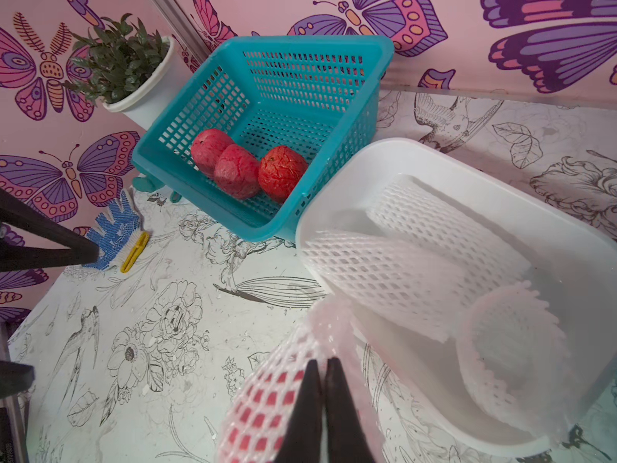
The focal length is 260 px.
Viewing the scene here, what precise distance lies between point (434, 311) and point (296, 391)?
0.142m

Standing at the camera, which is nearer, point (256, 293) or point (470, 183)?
point (470, 183)

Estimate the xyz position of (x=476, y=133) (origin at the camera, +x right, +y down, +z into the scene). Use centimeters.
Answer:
(20.5, -11.1, 30.5)

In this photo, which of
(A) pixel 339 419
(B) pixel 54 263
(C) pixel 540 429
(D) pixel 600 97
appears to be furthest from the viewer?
(D) pixel 600 97

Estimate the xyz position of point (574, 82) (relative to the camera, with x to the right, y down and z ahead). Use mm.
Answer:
(303, -157, 277)

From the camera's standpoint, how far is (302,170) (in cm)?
34.6

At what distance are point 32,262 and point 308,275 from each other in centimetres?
23.6

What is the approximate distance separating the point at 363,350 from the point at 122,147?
688 millimetres

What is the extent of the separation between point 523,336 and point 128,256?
0.562 m

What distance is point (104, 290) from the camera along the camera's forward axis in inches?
19.25

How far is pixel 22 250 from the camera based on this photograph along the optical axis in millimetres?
196

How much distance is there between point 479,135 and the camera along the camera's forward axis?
0.989 feet

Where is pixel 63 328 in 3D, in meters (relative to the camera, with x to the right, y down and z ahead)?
(-0.437, 0.161, 0.493)

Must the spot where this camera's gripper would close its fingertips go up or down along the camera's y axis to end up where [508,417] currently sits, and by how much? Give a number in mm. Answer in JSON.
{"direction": "down", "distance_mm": 53}

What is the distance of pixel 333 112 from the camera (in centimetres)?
40.7

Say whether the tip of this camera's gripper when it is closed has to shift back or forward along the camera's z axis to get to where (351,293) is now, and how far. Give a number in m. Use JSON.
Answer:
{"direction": "forward", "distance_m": 0.134}

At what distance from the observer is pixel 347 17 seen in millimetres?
381

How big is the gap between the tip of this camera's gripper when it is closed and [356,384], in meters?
0.014

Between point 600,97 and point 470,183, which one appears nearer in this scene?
point 470,183

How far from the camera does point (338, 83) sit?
1.193 ft

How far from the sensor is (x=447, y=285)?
0.662 feet

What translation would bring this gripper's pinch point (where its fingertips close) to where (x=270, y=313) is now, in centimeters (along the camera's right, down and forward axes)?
(-5.2, 4.5, 23.0)

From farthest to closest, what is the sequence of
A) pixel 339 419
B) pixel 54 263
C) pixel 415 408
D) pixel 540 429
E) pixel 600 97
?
1. pixel 600 97
2. pixel 415 408
3. pixel 54 263
4. pixel 540 429
5. pixel 339 419

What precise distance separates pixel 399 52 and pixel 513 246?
1.003 feet

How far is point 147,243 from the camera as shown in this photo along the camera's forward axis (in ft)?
1.622

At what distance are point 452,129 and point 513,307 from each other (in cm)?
24.2

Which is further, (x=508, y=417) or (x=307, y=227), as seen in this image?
(x=307, y=227)
